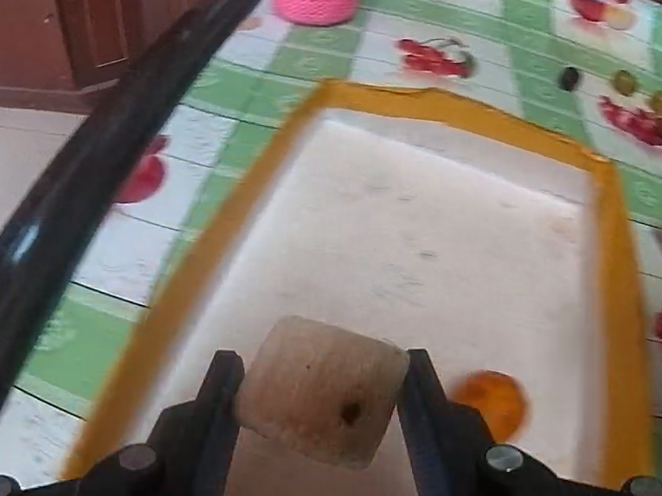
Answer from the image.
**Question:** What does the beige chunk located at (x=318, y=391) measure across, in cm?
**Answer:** Best guess: 3.1 centimetres.

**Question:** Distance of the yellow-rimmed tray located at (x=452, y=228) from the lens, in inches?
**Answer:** It's roughly 10.3 inches from the lens.

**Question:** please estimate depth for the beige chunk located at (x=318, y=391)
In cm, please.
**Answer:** It's roughly 9.3 centimetres from the lens.

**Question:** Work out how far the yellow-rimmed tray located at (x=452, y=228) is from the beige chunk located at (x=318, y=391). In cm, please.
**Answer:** Just about 18.6 centimetres.

